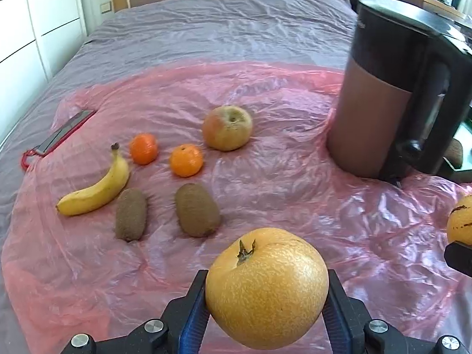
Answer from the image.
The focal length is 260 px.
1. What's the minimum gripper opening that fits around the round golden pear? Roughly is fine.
roughly 5 cm
